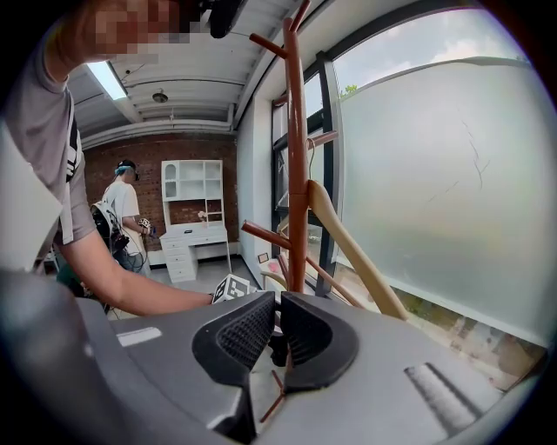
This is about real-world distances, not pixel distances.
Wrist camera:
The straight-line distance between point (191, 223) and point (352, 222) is 246.7 centimeters.
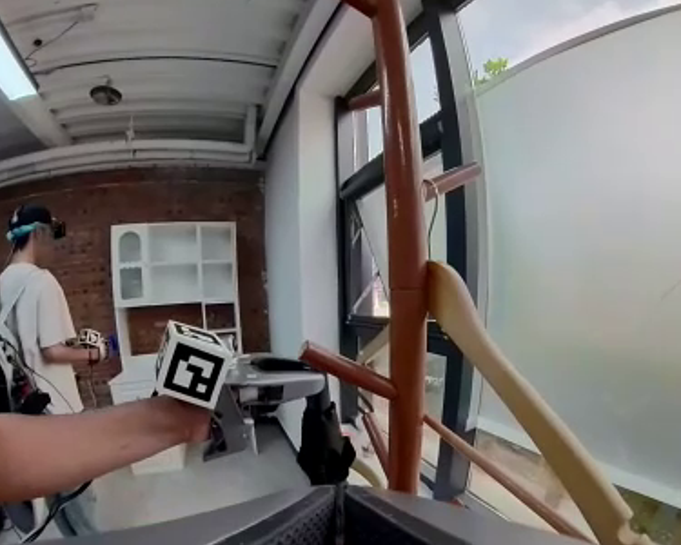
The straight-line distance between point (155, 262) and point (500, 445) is 257.0 centimeters.
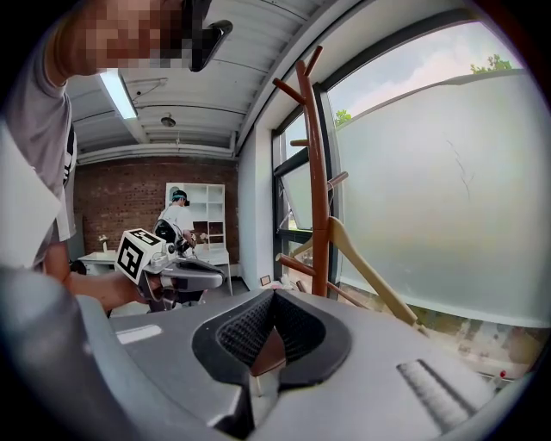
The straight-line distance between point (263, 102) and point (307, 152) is 94.9 centimeters.
